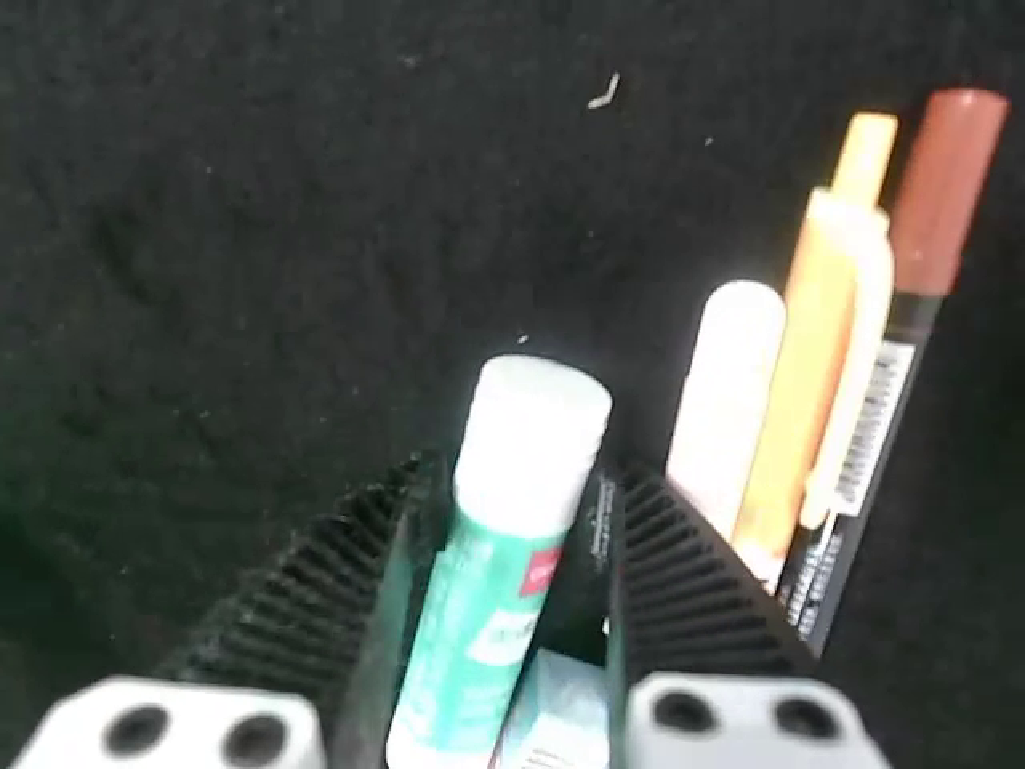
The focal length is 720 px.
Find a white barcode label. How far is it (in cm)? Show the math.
Position in the image: (894, 356)
Edge pixels: (845, 513), (899, 344)
Apparent span = sqrt((899 - 845)**2 + (513 - 344)**2) = 177 px
Real span ~ 3.0 cm
Distance from the camera = focal length * real span / apparent span = 720 * 3.0 / 177 = 12.2 cm
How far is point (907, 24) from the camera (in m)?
0.100
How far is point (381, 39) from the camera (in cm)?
10.4
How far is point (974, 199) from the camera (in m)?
0.103
